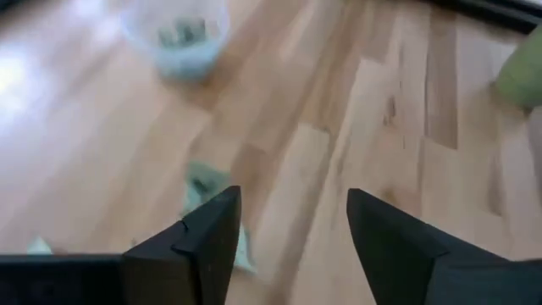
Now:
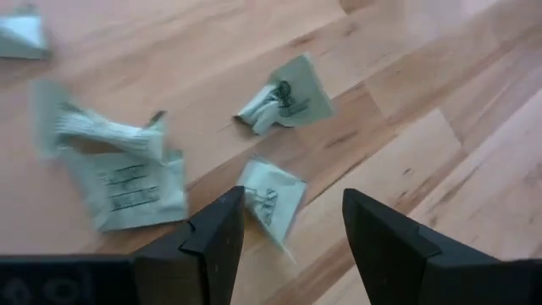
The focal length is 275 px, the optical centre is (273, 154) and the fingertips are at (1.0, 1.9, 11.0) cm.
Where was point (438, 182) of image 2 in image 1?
[328, 164]
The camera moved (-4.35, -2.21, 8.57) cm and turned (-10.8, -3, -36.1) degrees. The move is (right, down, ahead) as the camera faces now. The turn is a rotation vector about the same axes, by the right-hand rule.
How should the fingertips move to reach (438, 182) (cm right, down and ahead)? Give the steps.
In image 1: (328, 164)
Lens distortion: small
With the camera's turn undone = (328, 164) rotated by (10.8, 3, 36.1) degrees = (341, 151)
Disparity in x = 341 - 438 = -97 px
Pixels from centre = 341 - 273 = 68 px
Depth = (focal length * move right - pixels from centre * move ahead) / disparity = (275 * (-4.35) - 68 * 8.57) / (-97) = (-1196.25 - 582.76) / (-97) = -1779.01 / (-97) = 18.3 cm
Right of the camera ≈ 11.1 cm
Down from the camera ≈ 1.9 cm
From the fingertips = (right, down, depth) - fingertips = (11.1, 1.9, 18.3) - (1.0, 1.9, 11.0) = (10.1, 0.0, 7.3) cm
Would the fingertips close on that exact spot? no
